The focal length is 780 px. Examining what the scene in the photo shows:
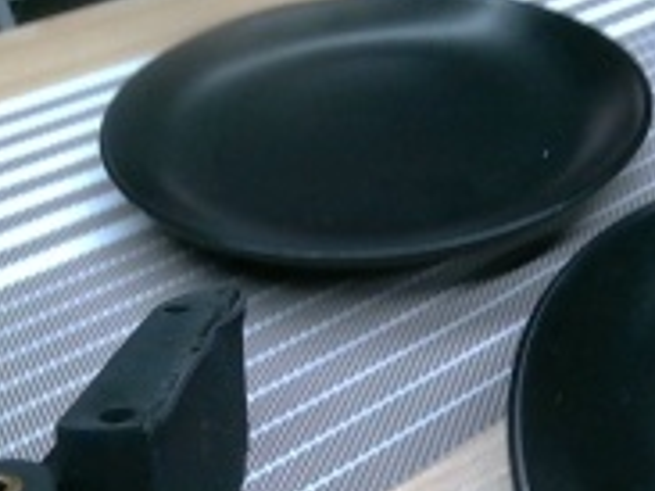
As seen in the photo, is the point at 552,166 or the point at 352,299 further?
the point at 552,166

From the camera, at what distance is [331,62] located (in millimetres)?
374

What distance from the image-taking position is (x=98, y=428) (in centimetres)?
7.1

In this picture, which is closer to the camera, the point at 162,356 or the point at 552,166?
the point at 162,356

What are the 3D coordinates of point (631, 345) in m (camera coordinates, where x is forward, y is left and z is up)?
(0.193, -0.078, -0.026)

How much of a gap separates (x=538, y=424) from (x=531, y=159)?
5.96 inches

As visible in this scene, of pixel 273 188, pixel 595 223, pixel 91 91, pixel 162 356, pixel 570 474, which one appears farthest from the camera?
pixel 91 91

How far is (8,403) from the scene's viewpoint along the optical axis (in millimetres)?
236

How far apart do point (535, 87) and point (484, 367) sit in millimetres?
158

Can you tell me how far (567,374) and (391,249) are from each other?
2.87 inches

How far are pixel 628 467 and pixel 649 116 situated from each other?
0.152 metres

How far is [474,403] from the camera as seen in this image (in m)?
0.215

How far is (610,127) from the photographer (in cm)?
28.7

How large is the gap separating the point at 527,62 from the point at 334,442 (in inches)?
8.37

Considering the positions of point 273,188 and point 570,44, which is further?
point 570,44

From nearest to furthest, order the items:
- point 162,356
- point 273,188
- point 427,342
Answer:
point 162,356 → point 427,342 → point 273,188

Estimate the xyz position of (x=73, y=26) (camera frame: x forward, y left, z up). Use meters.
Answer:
(0.474, 0.147, 0.126)

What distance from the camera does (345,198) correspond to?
28.7cm

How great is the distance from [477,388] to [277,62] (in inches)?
8.26

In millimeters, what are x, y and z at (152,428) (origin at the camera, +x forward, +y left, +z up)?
(71, 16, -17)

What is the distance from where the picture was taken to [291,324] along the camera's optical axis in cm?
24.9

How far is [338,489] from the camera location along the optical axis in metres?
0.197

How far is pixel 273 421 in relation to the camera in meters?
0.218
